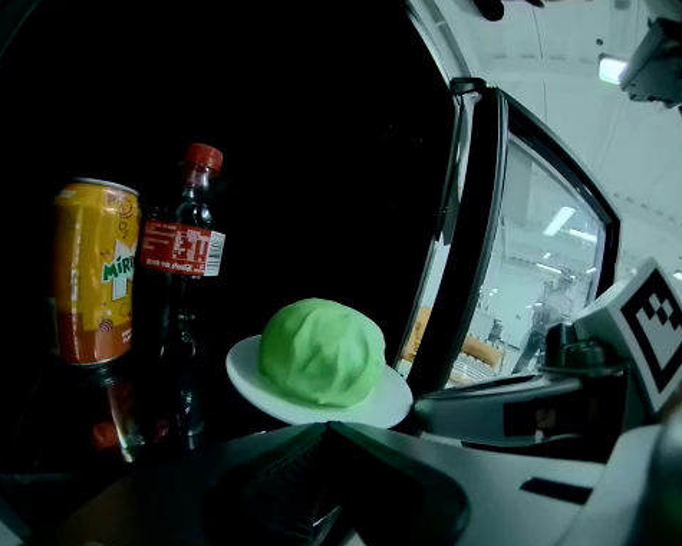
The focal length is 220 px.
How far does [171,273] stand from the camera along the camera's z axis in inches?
4.60

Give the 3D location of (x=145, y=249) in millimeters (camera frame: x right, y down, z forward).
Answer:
(-126, -20, 111)

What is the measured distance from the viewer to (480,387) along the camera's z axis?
11.4 cm

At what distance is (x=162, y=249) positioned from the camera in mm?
113

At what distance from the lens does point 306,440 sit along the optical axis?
75mm

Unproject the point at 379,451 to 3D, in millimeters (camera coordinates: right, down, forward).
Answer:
(16, 64, 62)

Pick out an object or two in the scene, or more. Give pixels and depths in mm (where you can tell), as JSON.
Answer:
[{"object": "round white plate", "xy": [250, 374]}, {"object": "pale green cabbage", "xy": [322, 354]}, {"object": "red-capped bottle", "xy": [184, 272], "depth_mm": 121}]

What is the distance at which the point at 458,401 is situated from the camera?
0.111 m

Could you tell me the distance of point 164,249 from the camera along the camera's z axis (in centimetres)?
11.3

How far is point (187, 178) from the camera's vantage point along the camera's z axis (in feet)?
0.425

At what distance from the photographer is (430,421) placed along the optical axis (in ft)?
0.387
